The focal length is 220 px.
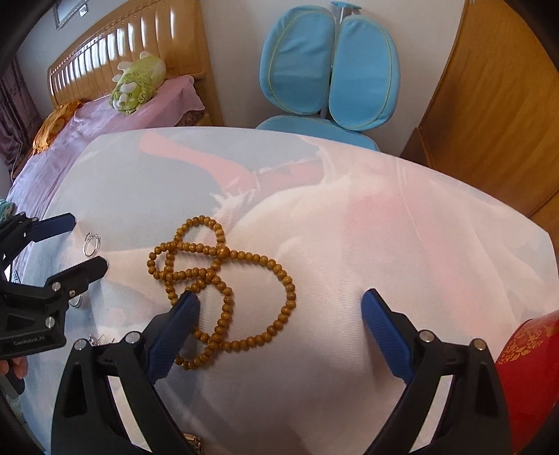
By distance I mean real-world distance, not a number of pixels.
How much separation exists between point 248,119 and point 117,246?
1.16m

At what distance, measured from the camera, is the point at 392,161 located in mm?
167

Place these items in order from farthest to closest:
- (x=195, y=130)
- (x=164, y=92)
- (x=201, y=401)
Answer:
(x=164, y=92), (x=195, y=130), (x=201, y=401)

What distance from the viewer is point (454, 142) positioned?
53.9 cm

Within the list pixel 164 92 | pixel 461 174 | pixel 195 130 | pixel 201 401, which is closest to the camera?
pixel 201 401

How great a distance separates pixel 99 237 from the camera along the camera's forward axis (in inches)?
5.26

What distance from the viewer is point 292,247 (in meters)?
0.13

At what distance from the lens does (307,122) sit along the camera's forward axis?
2.162 feet

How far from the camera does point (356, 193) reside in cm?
15.0

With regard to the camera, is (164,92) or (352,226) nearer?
(352,226)

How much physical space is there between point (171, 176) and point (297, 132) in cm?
56.9

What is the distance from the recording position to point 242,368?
0.10 metres

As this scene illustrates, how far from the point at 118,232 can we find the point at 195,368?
119 millimetres

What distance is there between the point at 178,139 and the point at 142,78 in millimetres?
743

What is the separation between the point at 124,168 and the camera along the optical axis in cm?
16.7

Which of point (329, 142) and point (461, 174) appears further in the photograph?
point (461, 174)

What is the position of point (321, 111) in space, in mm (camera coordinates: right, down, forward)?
(139, -419, 649)

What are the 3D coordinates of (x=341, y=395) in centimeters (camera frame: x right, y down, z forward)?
(3.4, 9.1, 9.1)

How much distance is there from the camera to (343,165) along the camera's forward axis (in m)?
0.16

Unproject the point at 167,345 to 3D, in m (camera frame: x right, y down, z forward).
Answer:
(-0.049, 0.048, 0.072)

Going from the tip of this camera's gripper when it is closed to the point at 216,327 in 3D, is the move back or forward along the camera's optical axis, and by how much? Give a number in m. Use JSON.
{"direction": "back", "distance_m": 0.023}

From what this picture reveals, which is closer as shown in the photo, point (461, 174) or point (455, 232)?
point (455, 232)

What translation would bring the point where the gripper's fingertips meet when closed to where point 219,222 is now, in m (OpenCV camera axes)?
(-0.043, -0.043, 0.010)

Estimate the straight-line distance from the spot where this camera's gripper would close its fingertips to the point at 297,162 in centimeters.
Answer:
9.9

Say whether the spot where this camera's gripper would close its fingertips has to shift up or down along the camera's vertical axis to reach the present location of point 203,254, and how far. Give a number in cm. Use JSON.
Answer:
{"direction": "up", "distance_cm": 2.2}

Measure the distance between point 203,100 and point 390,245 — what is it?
108.5cm

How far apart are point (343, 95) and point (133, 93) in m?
0.77
